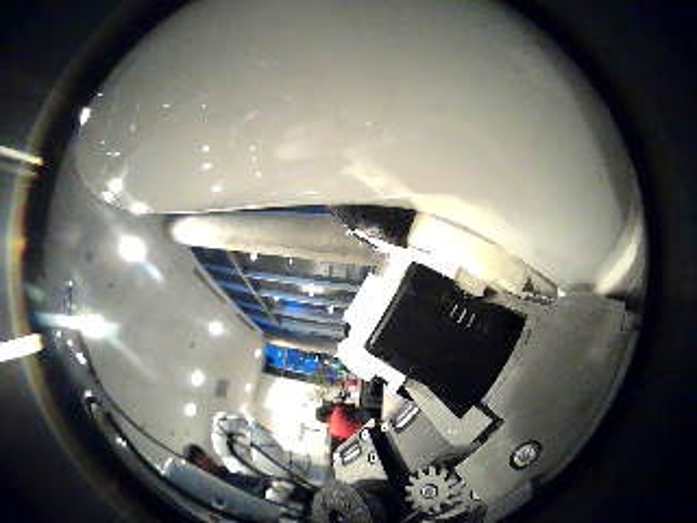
**Question:** When you look at this photo, can you tell me which of the two, the point at (319, 345) or the point at (336, 251), is positioned farther away from the camera that took it? Answer in a sentence.
**Answer:** The point at (319, 345), it's more distant.

**Question:** When you look at this photo, can you tell me which of the two, the point at (321, 256) or the point at (268, 378), is positioned farther away from the camera that took it? Answer in a sentence.
**Answer:** The point at (268, 378), it's more distant.

**Question:** The point at (275, 227) — depth? Roughly is fine. Tell me briefly.
**Answer:** Around 1.8 m.

**Question:** What's the depth to the point at (325, 236)? Roughly is fine. Answer in a sentence.
**Answer:** I'd say 1.8 m.

**Question:** Could you estimate how far the point at (343, 258) is from the camera? Roughly is fine. Tell me briefly.
**Answer:** About 2.0 m.

**Question:** Estimate the real-world distance between the point at (268, 378) and the point at (336, 251). Roughly is fine. Tell me briefly.
**Answer:** 5.9 m

